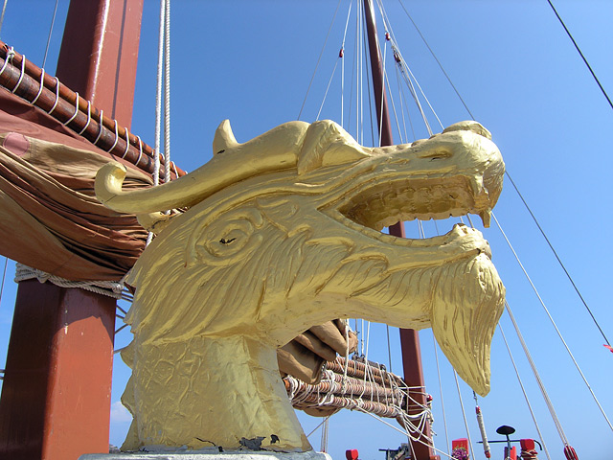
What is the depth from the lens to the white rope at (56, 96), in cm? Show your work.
Edges: (57, 78), (51, 114)
Physical size parallel to the image plane ~ 9.1 cm
Apparent size = sqrt((57 - 51)**2 + (114 - 78)**2) = 36 px
Focal length ~ 450 px
Distance from the camera = focal length * physical size / apparent size = 450 * 9.1 / 36 = 113.8 cm
